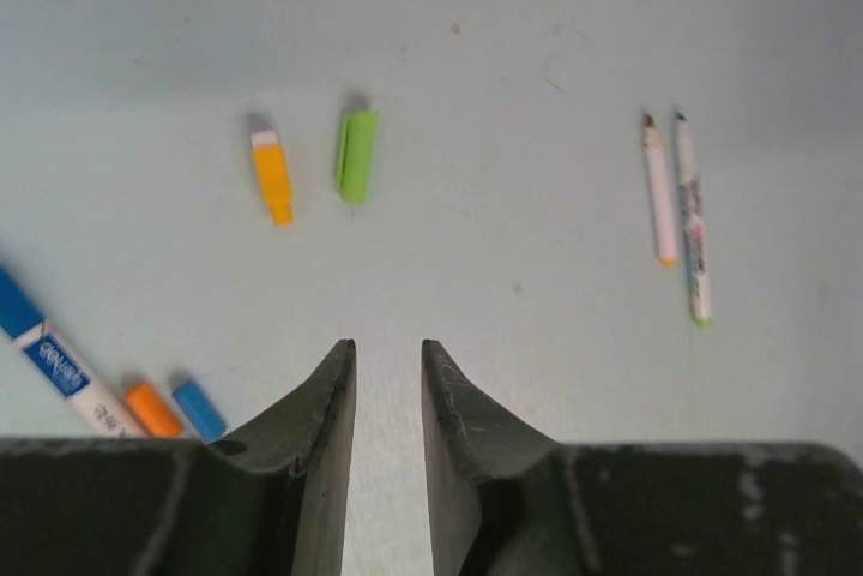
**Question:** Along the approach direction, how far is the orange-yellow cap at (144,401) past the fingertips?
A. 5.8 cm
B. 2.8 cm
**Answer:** B

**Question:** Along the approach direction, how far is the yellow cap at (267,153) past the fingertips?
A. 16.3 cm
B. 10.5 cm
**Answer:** B

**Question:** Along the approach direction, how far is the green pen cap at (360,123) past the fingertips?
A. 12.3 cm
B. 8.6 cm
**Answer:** A

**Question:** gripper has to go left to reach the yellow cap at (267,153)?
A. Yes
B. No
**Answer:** A

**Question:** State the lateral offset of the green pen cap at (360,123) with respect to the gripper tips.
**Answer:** Left: 1.4 cm.

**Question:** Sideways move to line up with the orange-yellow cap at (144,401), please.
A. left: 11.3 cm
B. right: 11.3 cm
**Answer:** A

